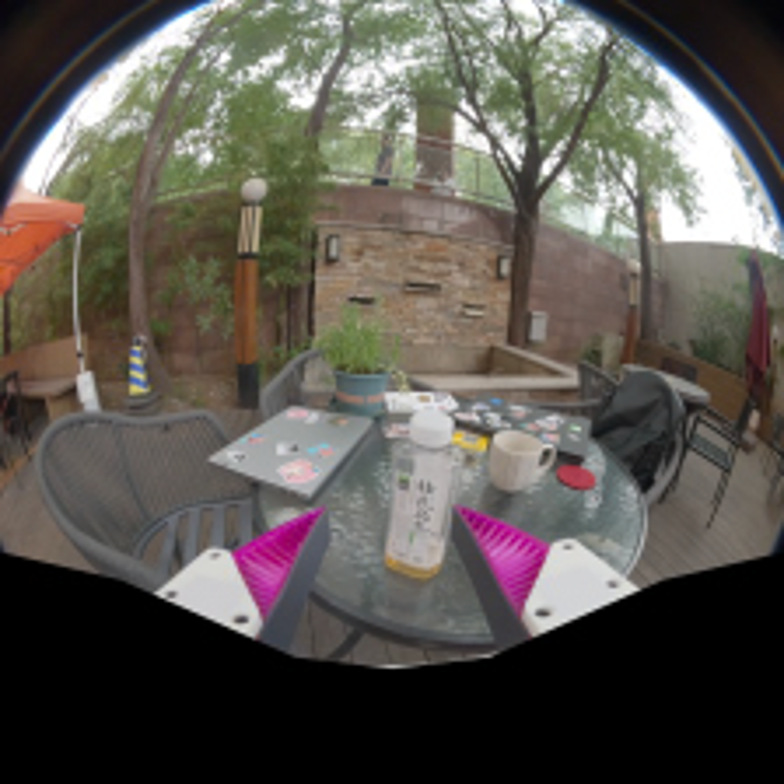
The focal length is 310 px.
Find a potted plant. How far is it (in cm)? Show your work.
Position in the image: (358, 348)
Opposite edges: (324, 352), (389, 369)
Size in pixels = √((389 - 324)² + (369 - 352)²) = 67 px
Real size ≈ 16.0 cm
Distance = focal length · real size / size in pixels = 310 · 16.0 / 67 = 74.0 cm
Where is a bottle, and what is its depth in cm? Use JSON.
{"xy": [425, 467], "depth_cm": 27.7}
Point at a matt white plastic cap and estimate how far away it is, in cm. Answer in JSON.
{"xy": [432, 428], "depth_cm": 26.4}
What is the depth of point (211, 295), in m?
2.123
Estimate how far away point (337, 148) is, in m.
2.826
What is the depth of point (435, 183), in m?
3.327
